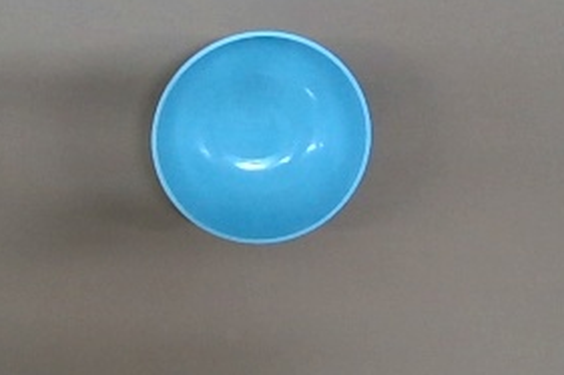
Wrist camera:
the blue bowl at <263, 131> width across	136 millimeters
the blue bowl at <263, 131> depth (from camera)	520 millimeters
